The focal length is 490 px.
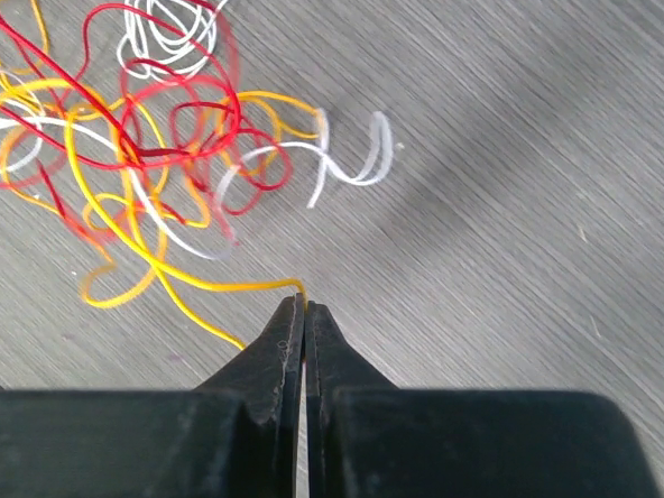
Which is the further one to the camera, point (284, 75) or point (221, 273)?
point (221, 273)

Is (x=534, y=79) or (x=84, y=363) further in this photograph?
(x=84, y=363)

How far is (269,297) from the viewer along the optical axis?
0.883 ft

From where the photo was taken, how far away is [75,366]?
11.85 inches

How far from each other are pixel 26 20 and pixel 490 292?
11.30 inches

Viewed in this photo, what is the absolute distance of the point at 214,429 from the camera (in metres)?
0.035

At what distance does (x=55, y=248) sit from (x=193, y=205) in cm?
9.6

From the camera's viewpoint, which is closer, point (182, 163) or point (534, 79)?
point (534, 79)

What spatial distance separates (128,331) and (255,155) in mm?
134

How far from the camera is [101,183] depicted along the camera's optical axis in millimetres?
271

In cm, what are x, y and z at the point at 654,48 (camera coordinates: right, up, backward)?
(13.9, 8.6, -21.4)

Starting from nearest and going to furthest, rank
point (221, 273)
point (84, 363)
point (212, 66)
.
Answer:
point (212, 66) → point (221, 273) → point (84, 363)

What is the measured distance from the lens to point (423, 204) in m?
0.244

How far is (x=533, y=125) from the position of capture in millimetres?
228

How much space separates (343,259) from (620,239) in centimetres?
13.3

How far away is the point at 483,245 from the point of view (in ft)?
0.798

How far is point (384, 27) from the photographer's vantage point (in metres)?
0.229

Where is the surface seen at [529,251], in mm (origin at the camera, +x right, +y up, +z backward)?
(97, -1, -240)

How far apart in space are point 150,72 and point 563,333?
0.251 meters

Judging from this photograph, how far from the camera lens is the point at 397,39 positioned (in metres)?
0.229

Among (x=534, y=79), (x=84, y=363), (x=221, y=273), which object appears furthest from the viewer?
(x=84, y=363)

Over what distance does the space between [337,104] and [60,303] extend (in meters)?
0.208

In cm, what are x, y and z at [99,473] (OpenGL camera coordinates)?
(-1.5, -1.4, -3.0)
